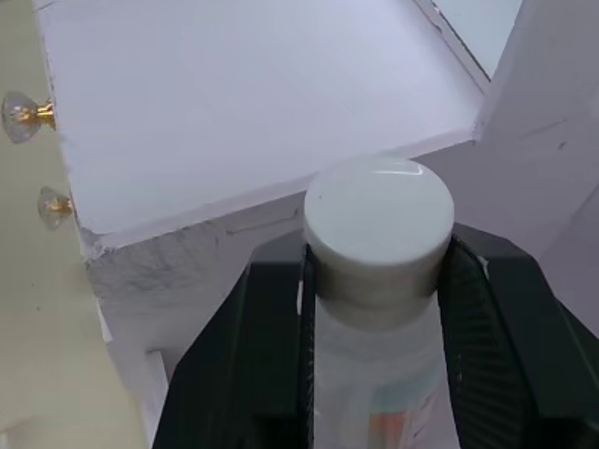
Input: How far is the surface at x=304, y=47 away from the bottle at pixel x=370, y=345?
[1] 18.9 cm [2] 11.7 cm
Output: 2
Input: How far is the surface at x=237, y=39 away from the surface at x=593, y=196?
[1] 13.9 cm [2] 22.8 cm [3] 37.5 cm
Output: 1
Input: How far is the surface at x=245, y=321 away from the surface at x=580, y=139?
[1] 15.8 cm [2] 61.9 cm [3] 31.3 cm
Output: 1
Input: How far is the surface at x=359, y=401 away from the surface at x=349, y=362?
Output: 1.5 cm.
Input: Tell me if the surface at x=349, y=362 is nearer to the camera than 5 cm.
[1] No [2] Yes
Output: 1
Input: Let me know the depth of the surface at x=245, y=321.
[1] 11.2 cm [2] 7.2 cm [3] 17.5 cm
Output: 2
